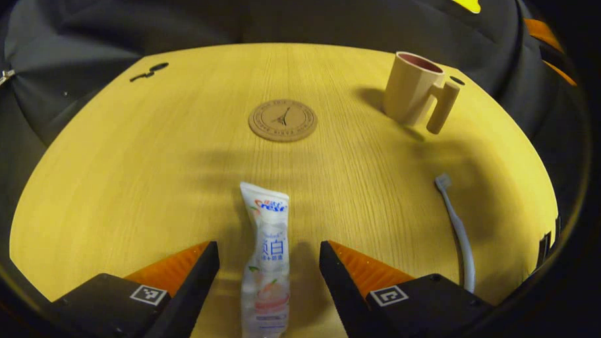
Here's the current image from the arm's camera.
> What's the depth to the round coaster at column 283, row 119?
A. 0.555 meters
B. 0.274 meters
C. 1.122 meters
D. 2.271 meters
B. 0.274 meters
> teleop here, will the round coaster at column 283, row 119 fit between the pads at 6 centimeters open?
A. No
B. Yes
A. No
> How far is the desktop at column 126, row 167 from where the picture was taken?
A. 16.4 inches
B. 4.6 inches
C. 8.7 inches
C. 8.7 inches
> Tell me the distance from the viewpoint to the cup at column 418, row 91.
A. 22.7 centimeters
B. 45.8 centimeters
A. 22.7 centimeters
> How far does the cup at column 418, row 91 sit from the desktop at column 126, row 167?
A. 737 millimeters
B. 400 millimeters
B. 400 millimeters
